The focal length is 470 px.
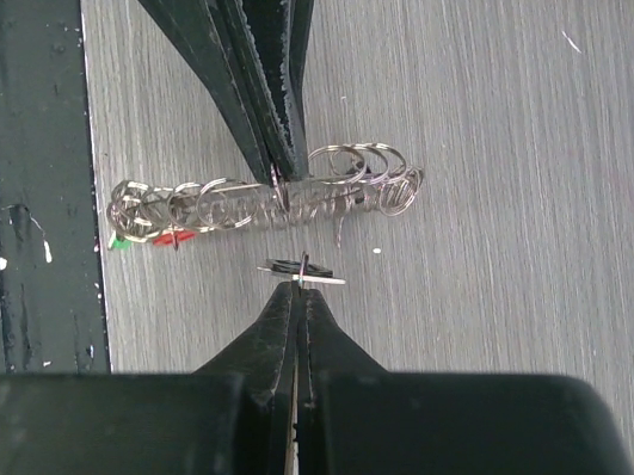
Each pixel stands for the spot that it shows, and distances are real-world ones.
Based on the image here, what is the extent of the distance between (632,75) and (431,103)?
188mm

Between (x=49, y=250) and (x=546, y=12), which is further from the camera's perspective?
(x=546, y=12)

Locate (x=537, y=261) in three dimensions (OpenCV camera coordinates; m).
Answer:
(0.175, 0.019, 0.373)

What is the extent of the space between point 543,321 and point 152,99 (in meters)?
0.34

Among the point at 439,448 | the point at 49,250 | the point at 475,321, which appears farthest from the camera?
the point at 475,321

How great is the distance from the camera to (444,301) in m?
0.35

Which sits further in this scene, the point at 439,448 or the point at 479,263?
the point at 479,263

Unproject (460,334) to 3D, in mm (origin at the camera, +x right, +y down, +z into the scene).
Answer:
(109, 74, 356)

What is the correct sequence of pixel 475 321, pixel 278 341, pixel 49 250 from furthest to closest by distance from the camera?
pixel 475 321, pixel 49 250, pixel 278 341

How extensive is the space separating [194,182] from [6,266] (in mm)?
128

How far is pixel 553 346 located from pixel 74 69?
0.41m

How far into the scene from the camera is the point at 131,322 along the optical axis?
302mm

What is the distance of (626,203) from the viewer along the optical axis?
1.289ft

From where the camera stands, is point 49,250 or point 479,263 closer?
point 49,250

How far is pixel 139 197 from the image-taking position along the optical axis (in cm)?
17.5

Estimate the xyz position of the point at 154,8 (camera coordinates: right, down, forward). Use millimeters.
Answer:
(-35, -50, 100)

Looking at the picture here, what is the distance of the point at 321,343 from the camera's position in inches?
3.73

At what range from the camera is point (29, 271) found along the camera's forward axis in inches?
11.37

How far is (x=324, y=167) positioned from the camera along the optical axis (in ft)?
1.10

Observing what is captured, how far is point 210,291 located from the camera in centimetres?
31.5

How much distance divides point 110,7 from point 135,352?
0.23 meters

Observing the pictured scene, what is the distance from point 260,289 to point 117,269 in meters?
0.10

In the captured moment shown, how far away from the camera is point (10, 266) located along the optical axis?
28.6 centimetres
